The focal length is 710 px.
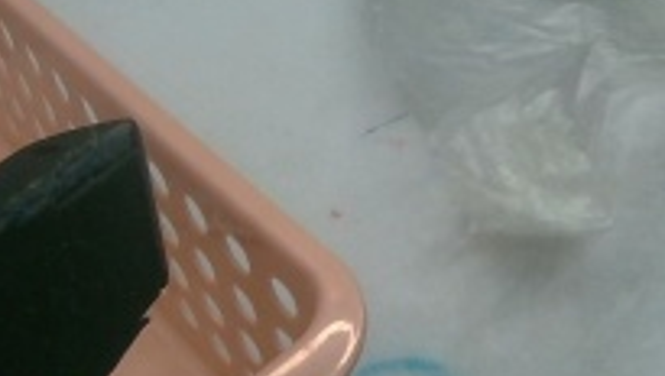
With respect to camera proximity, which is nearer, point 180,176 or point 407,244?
point 180,176

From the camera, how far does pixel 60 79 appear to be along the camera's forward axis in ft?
0.635

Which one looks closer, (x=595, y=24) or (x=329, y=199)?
(x=329, y=199)

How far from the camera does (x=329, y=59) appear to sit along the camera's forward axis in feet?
1.027

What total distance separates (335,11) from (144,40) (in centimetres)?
8.5

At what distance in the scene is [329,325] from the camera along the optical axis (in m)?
0.117

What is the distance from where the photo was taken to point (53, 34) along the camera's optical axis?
18.3cm

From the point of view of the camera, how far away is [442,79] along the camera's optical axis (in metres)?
0.301

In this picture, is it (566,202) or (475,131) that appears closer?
(566,202)

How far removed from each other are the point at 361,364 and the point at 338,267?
0.292 ft

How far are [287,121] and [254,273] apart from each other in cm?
14.7

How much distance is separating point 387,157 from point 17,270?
20.8 centimetres

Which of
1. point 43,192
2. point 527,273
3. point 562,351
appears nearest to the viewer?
point 43,192

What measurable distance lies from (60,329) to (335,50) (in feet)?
0.847

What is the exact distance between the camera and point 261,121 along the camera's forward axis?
28.6 centimetres

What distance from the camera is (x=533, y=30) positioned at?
0.325 m

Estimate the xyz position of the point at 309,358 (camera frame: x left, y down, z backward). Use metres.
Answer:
(0.003, 0.027, -0.113)

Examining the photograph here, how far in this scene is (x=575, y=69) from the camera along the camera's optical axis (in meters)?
0.303

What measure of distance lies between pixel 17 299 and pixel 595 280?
0.632 feet

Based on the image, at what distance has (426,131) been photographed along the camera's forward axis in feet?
0.913

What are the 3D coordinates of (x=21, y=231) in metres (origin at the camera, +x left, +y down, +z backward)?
(0.026, 0.004, -0.068)

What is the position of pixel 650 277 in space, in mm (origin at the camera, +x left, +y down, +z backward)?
(-106, 30, -221)

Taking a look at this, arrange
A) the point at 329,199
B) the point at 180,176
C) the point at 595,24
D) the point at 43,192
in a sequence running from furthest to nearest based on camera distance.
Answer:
1. the point at 595,24
2. the point at 329,199
3. the point at 180,176
4. the point at 43,192
